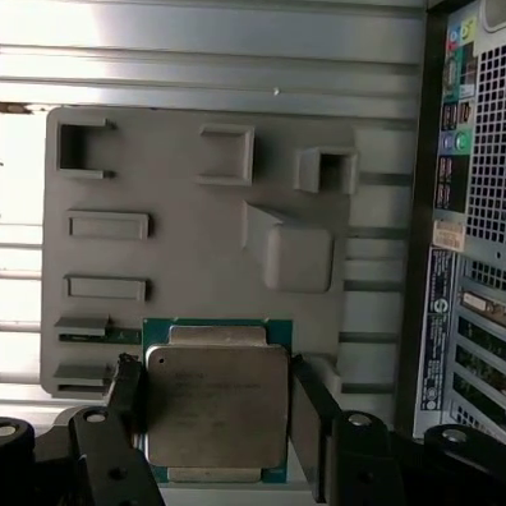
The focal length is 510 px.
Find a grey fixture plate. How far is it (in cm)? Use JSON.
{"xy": [165, 185], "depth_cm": 35.7}
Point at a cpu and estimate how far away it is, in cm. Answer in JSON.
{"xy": [215, 408], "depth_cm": 14.8}
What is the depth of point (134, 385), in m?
0.135
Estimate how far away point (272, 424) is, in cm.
14.9
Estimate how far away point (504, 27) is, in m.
0.280
